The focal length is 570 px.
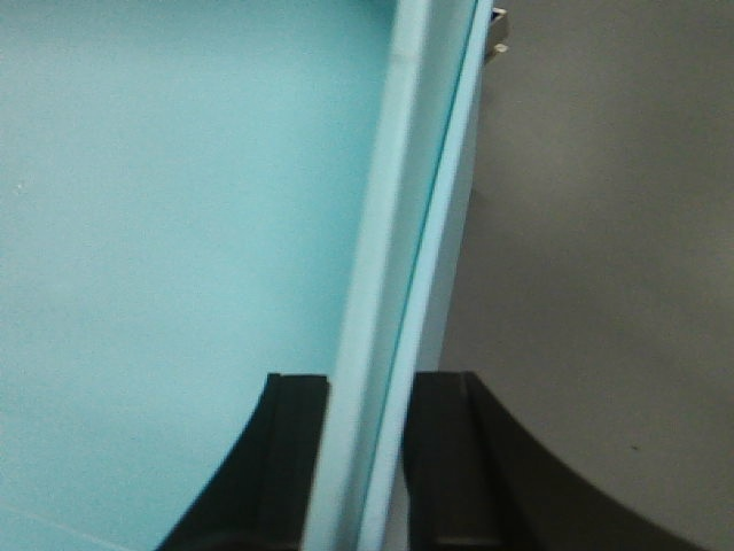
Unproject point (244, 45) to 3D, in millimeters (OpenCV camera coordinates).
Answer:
(-45, -78, 209)

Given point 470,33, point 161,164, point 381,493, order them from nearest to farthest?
point 381,493 → point 470,33 → point 161,164

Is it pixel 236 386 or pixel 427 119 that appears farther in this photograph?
pixel 236 386

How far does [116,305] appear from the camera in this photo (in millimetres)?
216

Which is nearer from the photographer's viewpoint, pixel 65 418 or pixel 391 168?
pixel 391 168

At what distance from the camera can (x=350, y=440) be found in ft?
0.343

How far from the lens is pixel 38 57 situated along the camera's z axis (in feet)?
0.717

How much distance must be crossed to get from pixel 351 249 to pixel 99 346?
0.338 feet

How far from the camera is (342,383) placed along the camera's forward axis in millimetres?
108

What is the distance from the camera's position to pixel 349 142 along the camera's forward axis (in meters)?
0.216

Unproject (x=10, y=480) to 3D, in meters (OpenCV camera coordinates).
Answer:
(-0.135, 0.084, 0.215)

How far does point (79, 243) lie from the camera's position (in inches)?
8.61

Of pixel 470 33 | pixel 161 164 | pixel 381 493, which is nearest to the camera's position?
pixel 381 493

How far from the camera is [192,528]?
2.79 inches

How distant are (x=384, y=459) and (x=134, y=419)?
5.79 inches

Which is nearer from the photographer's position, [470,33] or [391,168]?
[391,168]

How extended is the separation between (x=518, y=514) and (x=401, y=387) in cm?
4.0

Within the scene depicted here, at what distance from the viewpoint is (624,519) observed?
68 millimetres

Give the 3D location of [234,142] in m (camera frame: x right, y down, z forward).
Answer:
(-0.049, -0.043, 0.211)

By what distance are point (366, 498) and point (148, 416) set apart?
13.6 centimetres

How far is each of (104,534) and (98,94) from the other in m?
0.165

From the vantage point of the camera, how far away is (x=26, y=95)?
0.722 ft
